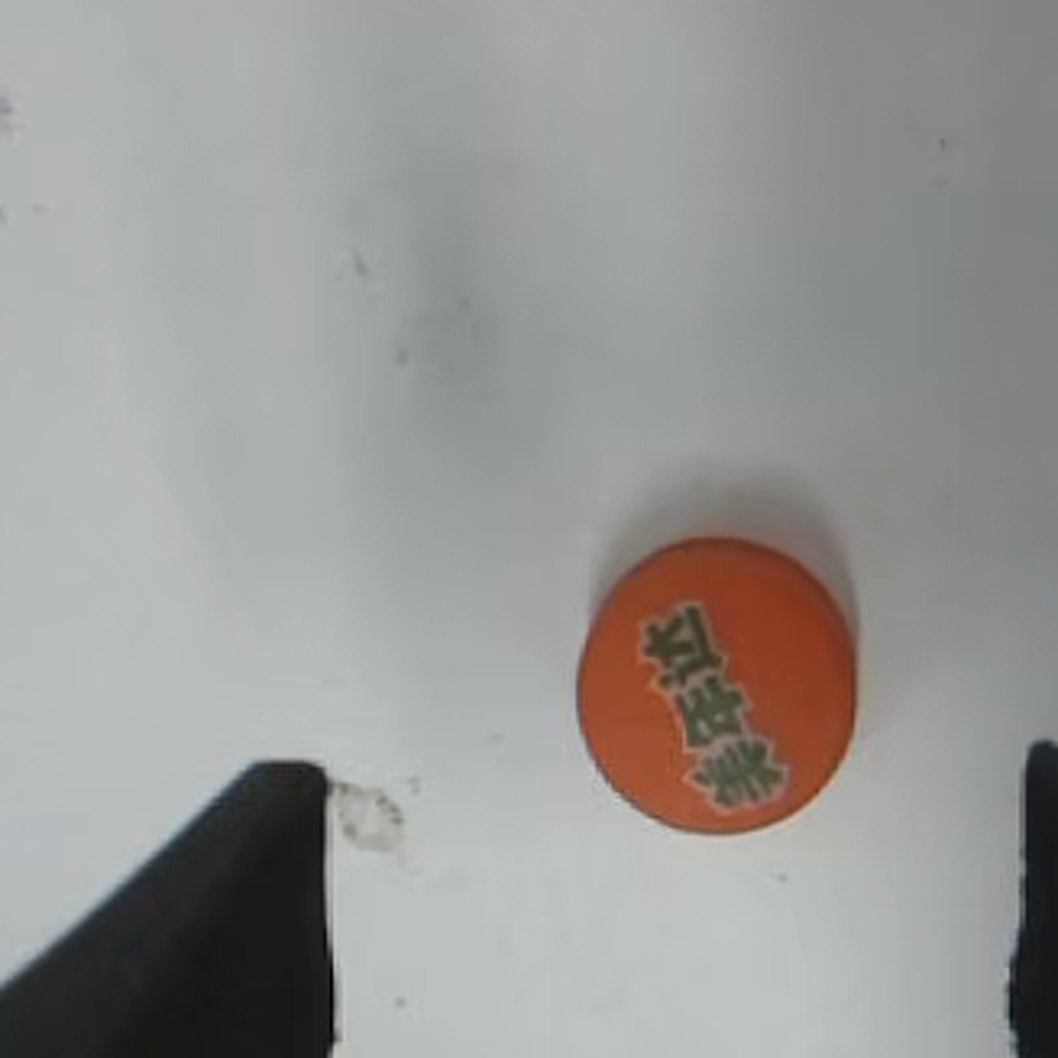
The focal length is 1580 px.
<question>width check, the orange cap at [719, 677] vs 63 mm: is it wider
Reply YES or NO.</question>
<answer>NO</answer>
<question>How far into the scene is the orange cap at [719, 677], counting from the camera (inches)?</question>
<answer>6.0</answer>
